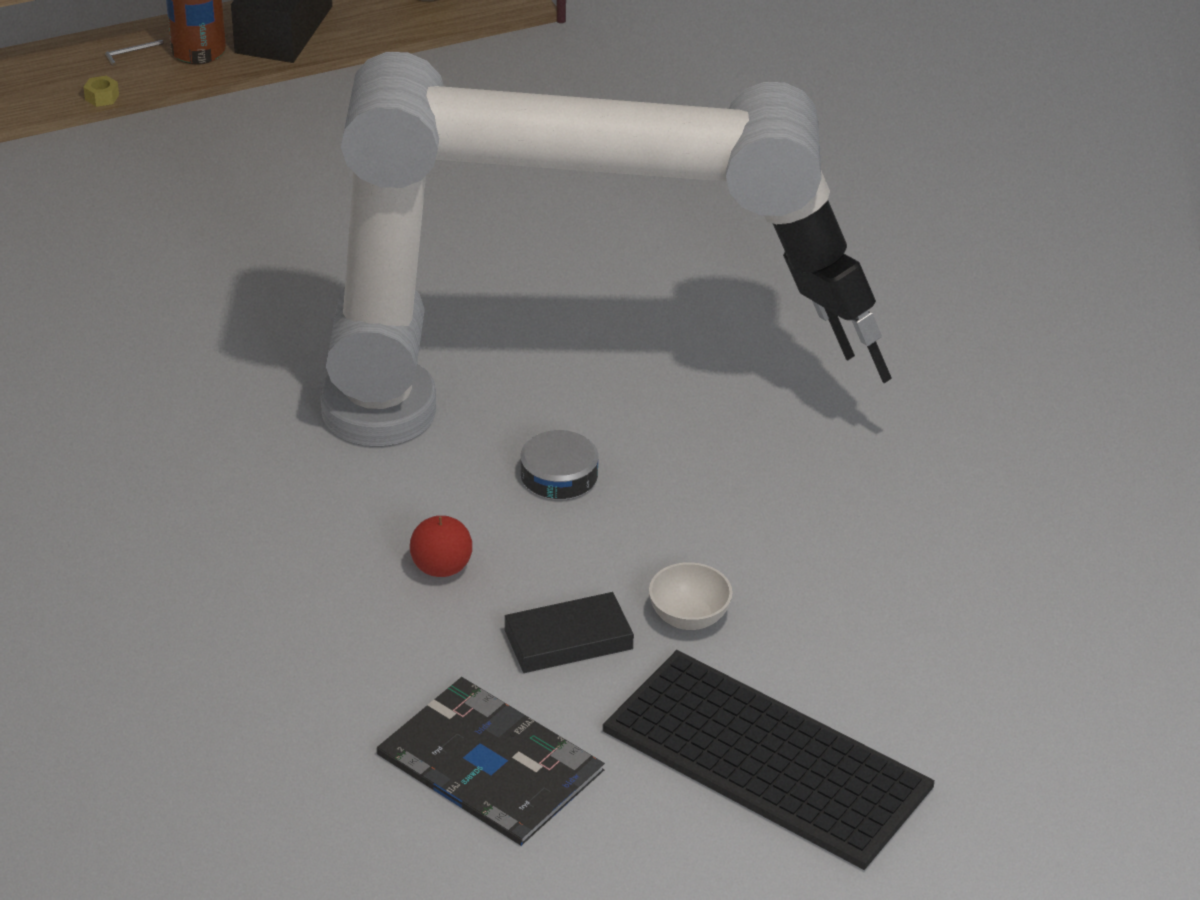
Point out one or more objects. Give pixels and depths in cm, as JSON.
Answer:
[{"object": "keyboard", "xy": [770, 758], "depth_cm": 255.4}, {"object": "box", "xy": [568, 632], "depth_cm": 266.8}]

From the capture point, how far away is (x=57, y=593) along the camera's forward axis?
8.956 ft

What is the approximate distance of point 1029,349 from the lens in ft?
10.097

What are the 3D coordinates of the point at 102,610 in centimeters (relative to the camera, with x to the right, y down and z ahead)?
(-51.3, 16.5, 271.2)

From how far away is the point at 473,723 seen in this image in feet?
8.485

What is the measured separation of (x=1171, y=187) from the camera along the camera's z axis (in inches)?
131.44

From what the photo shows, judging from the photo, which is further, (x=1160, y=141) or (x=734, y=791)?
(x=1160, y=141)

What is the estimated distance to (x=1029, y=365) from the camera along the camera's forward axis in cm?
305.4

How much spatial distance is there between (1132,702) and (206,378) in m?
1.101

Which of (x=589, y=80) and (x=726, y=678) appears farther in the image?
(x=589, y=80)

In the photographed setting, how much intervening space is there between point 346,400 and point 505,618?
379 mm

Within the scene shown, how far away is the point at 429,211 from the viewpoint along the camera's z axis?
326.5cm

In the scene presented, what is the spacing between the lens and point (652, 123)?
270.6 cm

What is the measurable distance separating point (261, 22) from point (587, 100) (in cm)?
88.8

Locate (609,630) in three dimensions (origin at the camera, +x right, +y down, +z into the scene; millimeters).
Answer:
(10, 183, 2672)

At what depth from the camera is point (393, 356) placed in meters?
2.846

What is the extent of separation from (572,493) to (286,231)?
60.6 cm

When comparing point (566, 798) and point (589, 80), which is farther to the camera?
point (589, 80)
